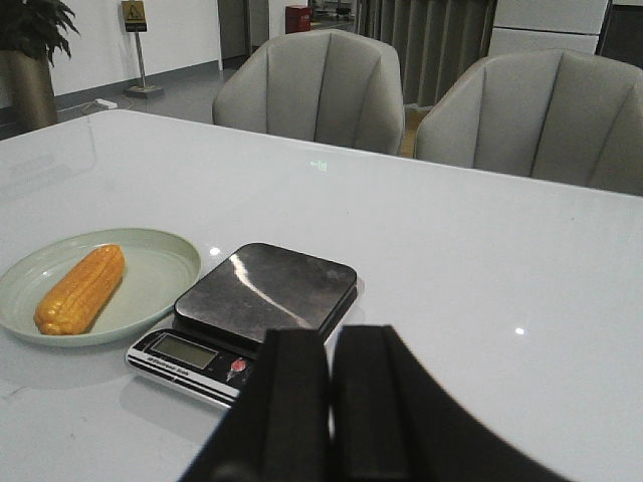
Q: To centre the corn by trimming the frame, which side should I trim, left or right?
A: right
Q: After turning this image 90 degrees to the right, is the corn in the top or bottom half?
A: top
